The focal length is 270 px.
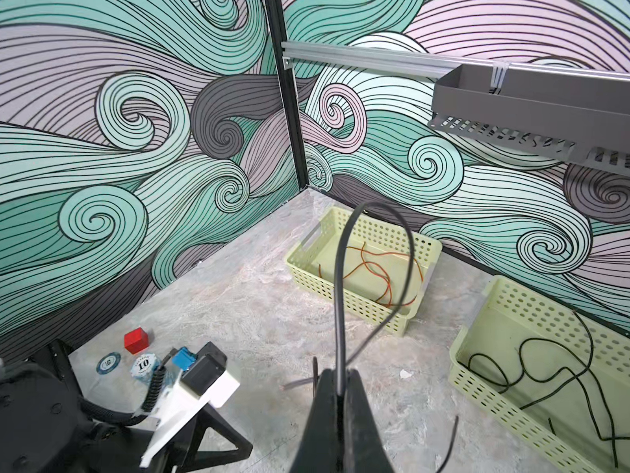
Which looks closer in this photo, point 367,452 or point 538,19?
point 367,452

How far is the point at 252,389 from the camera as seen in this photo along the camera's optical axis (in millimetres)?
495

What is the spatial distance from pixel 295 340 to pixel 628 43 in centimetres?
67.0

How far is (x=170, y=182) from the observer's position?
672 millimetres

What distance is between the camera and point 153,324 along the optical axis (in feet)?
2.042

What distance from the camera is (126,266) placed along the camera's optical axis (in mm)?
674

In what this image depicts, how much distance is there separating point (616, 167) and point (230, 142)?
0.752m

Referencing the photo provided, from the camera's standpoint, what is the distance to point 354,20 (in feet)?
1.815

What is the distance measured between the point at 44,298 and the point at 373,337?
66.6 centimetres

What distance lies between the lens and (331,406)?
0.076 m

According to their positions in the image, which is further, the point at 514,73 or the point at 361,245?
the point at 361,245

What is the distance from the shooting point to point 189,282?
27.38 inches

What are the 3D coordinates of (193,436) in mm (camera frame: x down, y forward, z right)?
(210, 315, -134)

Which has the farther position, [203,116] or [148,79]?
[203,116]

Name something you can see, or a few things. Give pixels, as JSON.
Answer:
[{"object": "orange cable", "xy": [377, 270]}]

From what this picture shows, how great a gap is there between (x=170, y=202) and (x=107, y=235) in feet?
0.458

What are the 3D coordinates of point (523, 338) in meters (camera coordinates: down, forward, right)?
(0.183, 0.473, 0.399)

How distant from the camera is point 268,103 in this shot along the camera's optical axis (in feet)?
2.534
